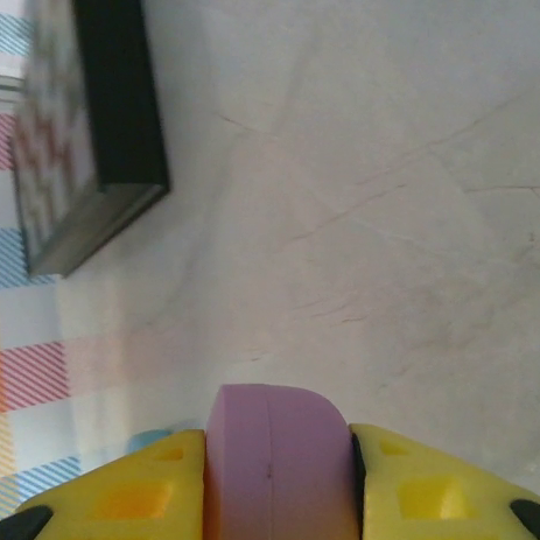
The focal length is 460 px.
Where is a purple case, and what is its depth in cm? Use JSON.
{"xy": [279, 467], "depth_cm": 6.7}
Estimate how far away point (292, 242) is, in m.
0.187
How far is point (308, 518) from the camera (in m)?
0.065
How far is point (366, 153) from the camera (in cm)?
15.0
